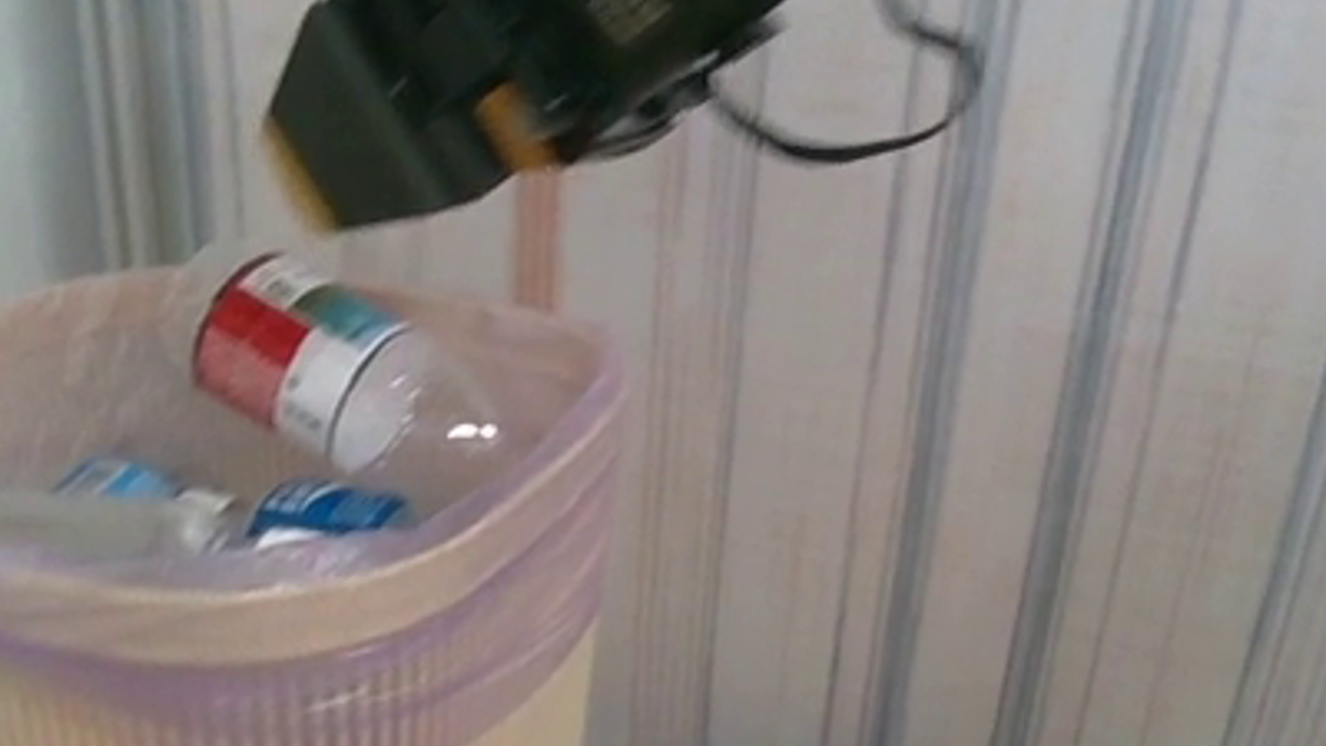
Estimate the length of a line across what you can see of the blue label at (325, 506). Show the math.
Actual size ≈ 5.4 cm
Endpoints: (259, 509), (408, 504)
Size in pixels = √((408 − 259)² + (509 − 504)²) = 149 px
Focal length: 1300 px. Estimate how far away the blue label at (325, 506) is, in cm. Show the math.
Distance = focal length × actual size / size in pixels = 1300 × 5.4 / 149 = 47.1 cm
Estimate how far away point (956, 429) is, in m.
0.66
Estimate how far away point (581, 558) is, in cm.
43.1
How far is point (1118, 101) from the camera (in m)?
0.58
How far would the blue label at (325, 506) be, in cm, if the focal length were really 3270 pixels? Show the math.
Distance = focal length × actual size / size in pixels = 3270 × 5.4 / 149 = 118.5 cm
